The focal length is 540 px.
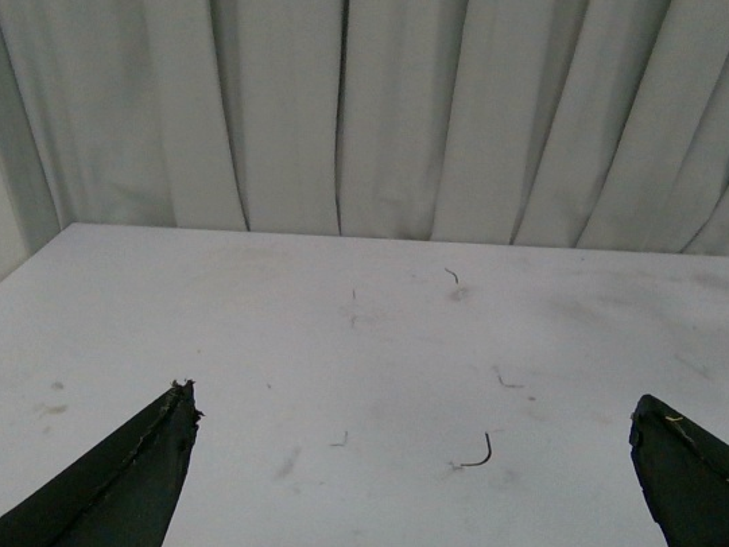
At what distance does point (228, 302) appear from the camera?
57.7 centimetres

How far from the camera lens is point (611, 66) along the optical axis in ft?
1.882

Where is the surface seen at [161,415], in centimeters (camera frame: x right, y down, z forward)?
(-3.3, 2.3, 8.6)

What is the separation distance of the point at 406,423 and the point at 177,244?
399 mm

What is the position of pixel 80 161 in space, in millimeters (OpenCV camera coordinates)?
(-352, -139, 658)

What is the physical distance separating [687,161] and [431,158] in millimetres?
296

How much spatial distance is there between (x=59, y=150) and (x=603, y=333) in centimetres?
66.6

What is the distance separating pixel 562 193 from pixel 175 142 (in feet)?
1.539

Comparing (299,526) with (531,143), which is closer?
(299,526)

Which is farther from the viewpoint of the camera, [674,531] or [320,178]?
[320,178]

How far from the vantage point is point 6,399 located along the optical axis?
0.441m

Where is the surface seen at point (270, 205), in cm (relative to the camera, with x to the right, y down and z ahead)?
(-12.1, -8.7, 69.0)

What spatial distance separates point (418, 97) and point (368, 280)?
0.213m

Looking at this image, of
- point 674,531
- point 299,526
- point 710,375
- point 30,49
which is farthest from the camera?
point 30,49

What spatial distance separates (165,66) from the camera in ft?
1.886

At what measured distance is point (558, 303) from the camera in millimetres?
603

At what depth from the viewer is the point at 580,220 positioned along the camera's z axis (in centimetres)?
69.1

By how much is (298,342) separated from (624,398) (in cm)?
30.3

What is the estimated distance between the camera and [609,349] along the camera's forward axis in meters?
0.539

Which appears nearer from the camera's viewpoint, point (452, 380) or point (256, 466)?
point (256, 466)

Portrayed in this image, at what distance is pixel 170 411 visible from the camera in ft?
0.290

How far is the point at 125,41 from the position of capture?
1.901 ft

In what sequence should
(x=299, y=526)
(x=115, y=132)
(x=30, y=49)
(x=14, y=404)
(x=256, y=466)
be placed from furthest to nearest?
(x=115, y=132)
(x=30, y=49)
(x=14, y=404)
(x=256, y=466)
(x=299, y=526)
